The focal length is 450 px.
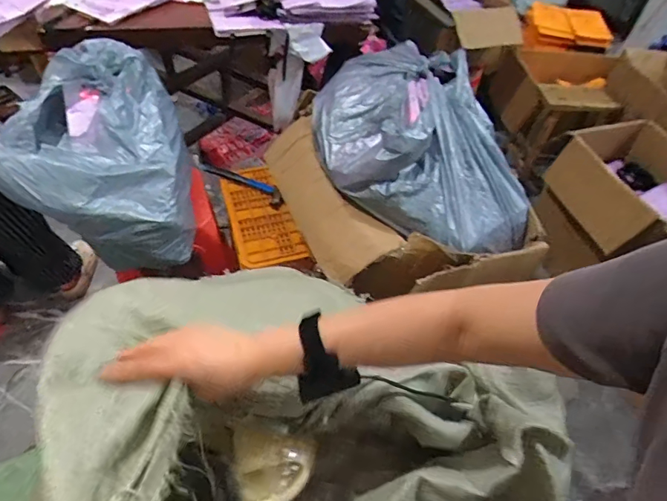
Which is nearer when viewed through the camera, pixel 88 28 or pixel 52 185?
pixel 52 185

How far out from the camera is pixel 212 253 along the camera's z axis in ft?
4.582

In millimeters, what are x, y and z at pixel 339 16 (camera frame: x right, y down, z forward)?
(17, -728, 1407)

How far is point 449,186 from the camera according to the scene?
1.230 m

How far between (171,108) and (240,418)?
97.9cm

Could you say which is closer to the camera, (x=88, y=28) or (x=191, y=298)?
(x=191, y=298)

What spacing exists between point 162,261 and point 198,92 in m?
1.230

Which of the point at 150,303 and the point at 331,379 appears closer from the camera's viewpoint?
the point at 331,379

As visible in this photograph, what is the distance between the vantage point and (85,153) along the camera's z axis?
1074mm

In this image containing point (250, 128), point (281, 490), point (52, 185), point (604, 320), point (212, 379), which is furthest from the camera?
point (250, 128)

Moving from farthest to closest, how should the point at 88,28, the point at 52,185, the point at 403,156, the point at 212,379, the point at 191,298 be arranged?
1. the point at 88,28
2. the point at 403,156
3. the point at 52,185
4. the point at 191,298
5. the point at 212,379

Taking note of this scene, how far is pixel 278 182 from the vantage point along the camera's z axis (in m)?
1.406

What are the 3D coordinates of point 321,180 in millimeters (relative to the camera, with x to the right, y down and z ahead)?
(-34, -206, 1338)

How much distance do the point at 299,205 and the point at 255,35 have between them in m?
0.529

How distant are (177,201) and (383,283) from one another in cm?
54.8

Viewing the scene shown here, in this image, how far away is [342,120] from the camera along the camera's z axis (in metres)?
1.265

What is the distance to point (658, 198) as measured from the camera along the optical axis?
5.658 ft

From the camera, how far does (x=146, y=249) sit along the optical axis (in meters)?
1.128

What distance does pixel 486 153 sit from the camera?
51.78 inches

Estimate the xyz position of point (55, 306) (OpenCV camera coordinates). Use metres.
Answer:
(-1.022, 0.206, 1.657)

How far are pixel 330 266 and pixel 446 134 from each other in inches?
18.89

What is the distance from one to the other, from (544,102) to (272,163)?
4.365 feet

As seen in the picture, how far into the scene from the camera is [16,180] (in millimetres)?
921
